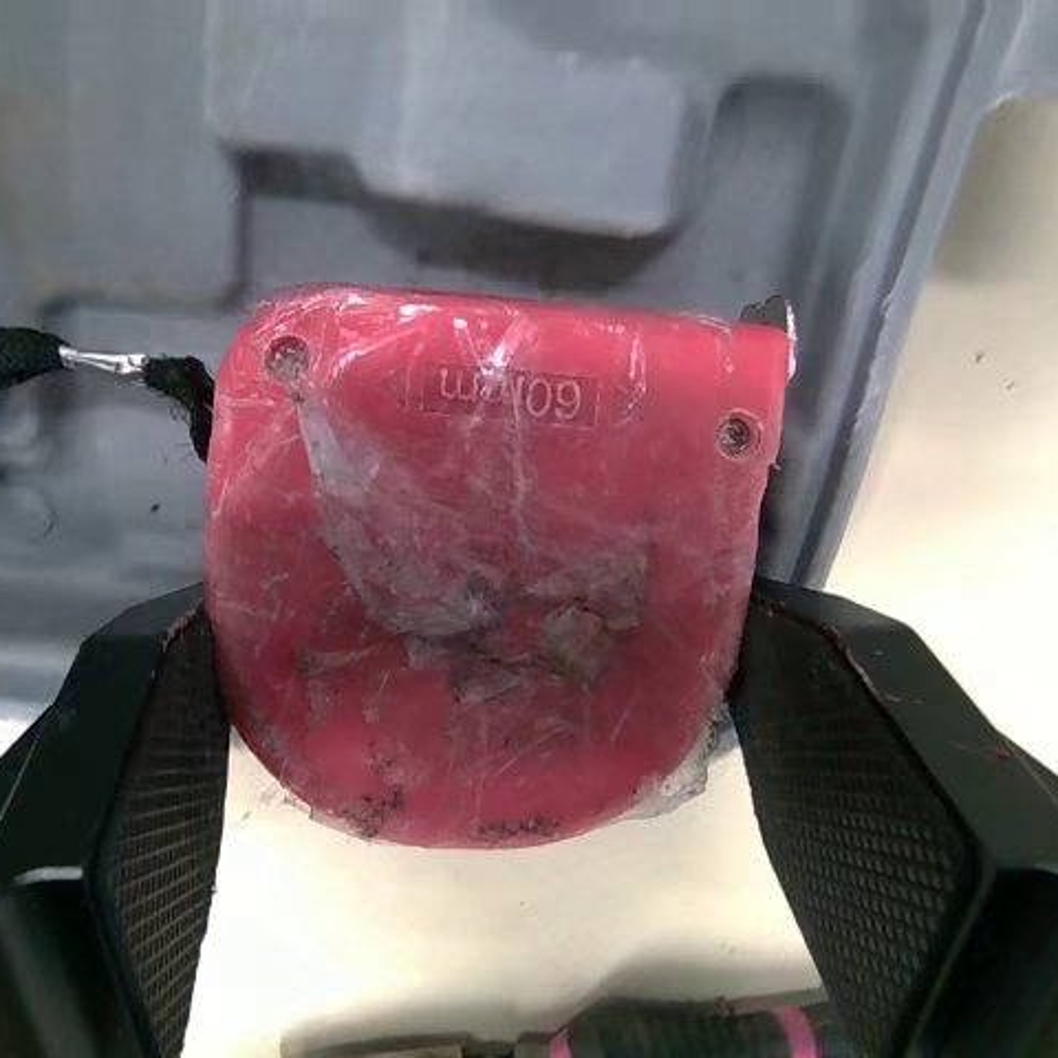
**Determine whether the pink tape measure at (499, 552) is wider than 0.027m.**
Yes

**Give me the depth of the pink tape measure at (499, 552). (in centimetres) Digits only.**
8.4

